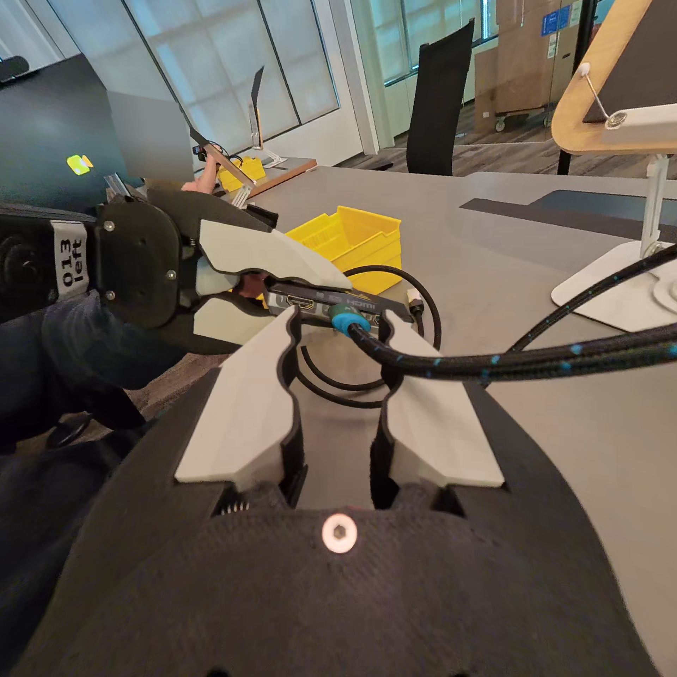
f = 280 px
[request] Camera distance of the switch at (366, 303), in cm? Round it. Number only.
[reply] 17
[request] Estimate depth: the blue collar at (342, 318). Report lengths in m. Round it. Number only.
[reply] 0.14
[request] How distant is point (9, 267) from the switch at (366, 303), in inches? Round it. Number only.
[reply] 6
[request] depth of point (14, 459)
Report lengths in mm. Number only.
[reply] 264
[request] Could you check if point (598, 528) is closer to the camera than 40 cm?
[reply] Yes
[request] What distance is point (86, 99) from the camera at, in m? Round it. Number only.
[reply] 2.52
